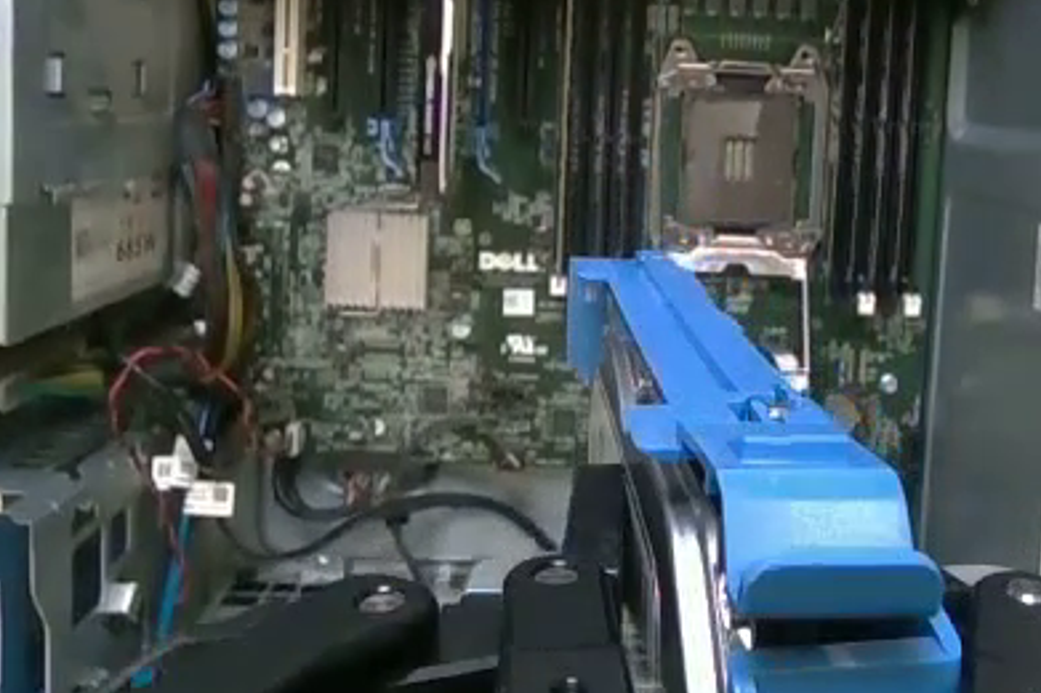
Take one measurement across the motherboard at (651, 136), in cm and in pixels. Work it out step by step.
Real size ≈ 31.3 cm
Opposite edges: (243, 146), (940, 129)
Size in pixels = √((940 - 243)² + (146 - 129)²) = 697 px
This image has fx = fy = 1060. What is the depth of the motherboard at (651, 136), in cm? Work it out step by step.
Distance from the camera = focal length × real size / size in pixels = 1060 × 31.3 / 697 = 47.6 cm
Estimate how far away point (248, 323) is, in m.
0.418
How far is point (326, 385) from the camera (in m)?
0.481
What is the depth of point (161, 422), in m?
0.426
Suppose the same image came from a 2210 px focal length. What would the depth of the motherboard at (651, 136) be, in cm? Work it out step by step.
Distance from the camera = focal length × real size / size in pixels = 2210 × 31.3 / 697 = 99.2 cm
